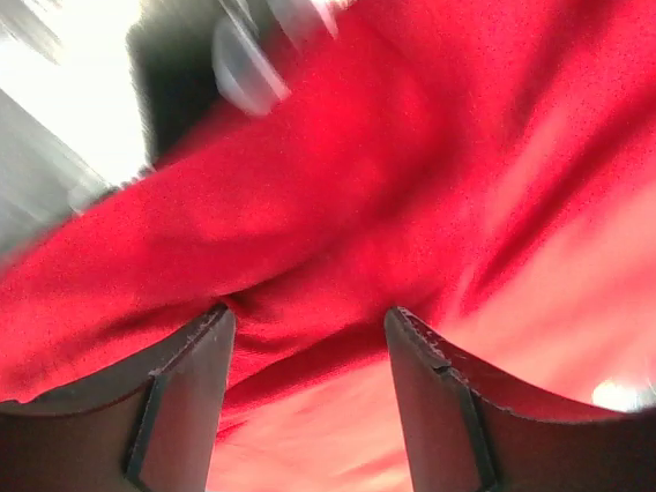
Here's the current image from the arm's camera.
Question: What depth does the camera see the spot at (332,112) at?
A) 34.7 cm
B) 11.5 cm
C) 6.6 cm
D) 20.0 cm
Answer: B)

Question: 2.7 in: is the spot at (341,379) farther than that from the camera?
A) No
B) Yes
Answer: B)

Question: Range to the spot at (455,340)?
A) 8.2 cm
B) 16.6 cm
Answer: B)

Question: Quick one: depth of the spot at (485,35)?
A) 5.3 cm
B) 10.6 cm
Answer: B)

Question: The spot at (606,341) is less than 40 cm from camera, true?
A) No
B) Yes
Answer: B)

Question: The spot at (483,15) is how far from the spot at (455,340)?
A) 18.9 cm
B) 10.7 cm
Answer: B)

